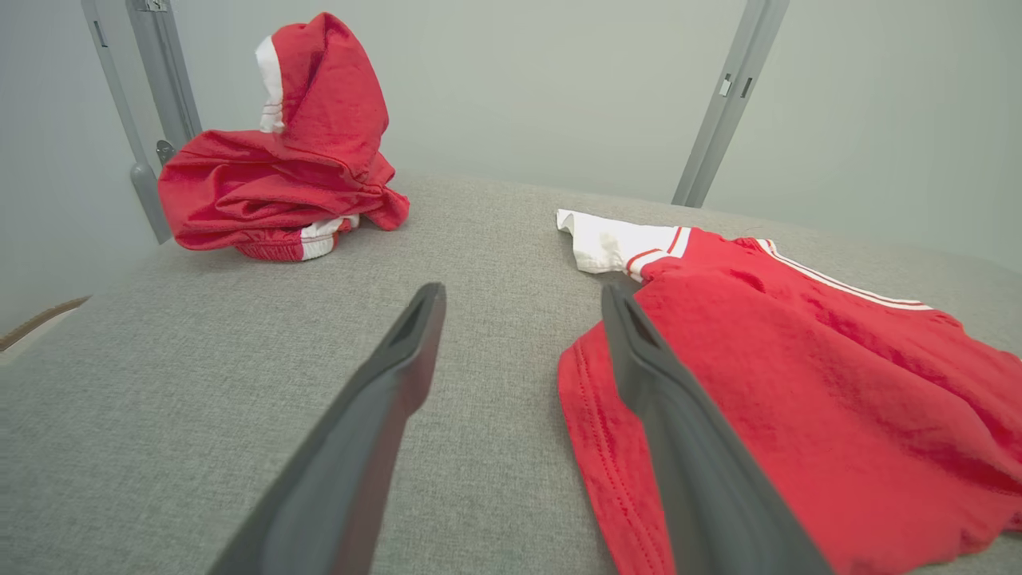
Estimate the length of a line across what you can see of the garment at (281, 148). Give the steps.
True span ≈ 16.7 cm
Endpoints: (159, 192), (385, 111)
Span in pixels = √((385 − 159)² + (192 − 111)²) = 240 px
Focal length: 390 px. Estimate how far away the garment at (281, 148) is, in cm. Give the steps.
Distance from the camera = focal length × true span ÷ span in pixels = 390 × 16.7 ÷ 240 = 27.1 cm
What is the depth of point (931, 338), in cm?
29.2
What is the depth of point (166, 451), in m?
0.173
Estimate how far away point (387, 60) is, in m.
0.675
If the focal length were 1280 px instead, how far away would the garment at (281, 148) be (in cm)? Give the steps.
Distance from the camera = focal length × true span ÷ span in pixels = 1280 × 16.7 ÷ 240 = 89.1 cm
